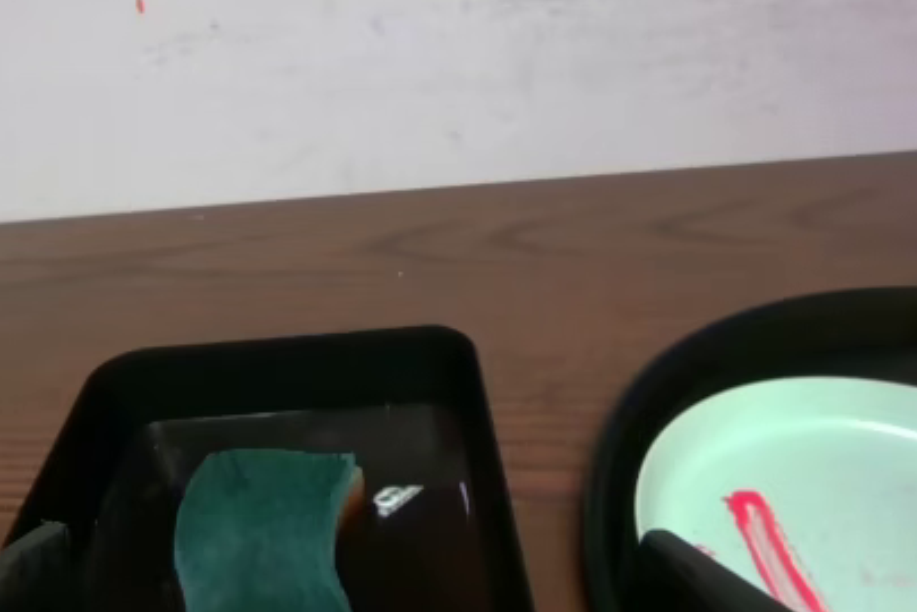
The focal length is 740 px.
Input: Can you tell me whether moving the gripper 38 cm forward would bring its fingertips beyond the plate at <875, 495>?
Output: yep
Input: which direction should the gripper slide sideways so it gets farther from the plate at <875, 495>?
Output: left
